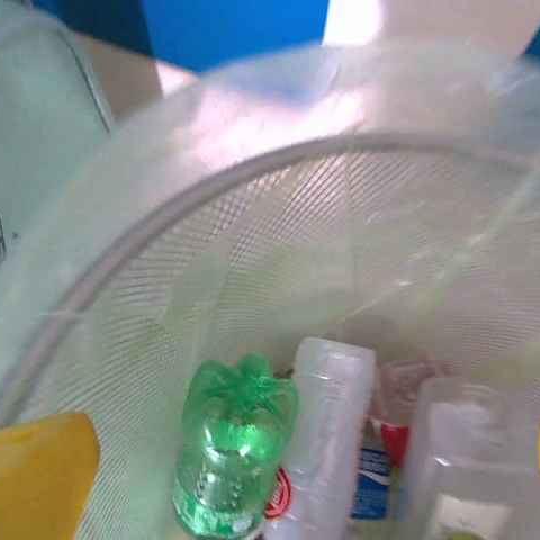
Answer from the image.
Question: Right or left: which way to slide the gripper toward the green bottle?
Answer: Hmm, left.

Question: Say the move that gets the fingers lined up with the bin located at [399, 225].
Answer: You'd go 3.8 cm to the right and 0.3 cm up.

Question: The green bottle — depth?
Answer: Looks like 22.0 cm.

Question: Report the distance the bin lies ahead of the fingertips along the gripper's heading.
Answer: Estimated 12.2 cm.

